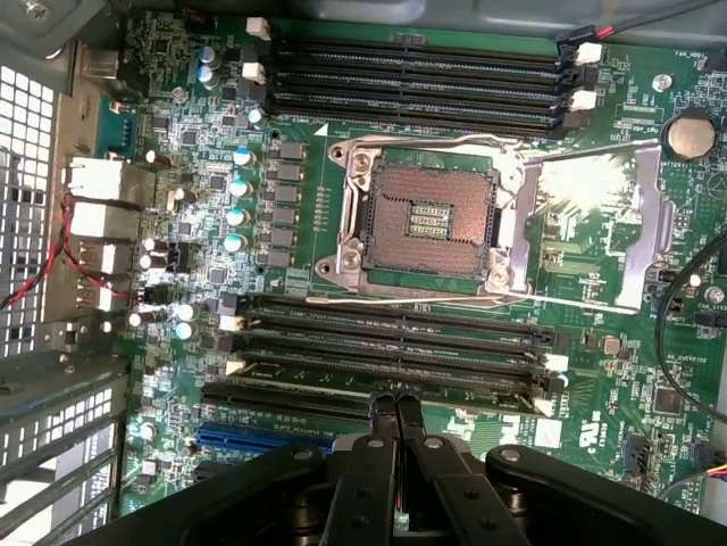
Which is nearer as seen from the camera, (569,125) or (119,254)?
(569,125)

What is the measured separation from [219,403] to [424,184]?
0.143 m

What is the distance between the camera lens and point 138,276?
0.224 m

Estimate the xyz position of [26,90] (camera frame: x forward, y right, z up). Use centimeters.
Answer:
(17.2, -13.1, 7.3)

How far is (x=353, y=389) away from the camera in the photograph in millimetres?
207

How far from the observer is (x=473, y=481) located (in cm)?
8.4

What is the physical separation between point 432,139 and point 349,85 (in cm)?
4.7

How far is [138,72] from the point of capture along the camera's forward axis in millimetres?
213

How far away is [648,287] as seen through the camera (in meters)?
0.206

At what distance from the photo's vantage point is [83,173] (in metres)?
0.194

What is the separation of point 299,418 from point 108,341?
0.105 metres

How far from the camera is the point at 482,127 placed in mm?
207

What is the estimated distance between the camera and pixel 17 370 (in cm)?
18.1

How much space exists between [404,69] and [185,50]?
0.359 ft

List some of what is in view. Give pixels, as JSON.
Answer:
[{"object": "stick", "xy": [375, 390]}]

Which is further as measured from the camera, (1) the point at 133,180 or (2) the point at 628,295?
(1) the point at 133,180

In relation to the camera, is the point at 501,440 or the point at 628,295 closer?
the point at 628,295

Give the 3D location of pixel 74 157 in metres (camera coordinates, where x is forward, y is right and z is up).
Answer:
(0.195, -0.127, 0.053)
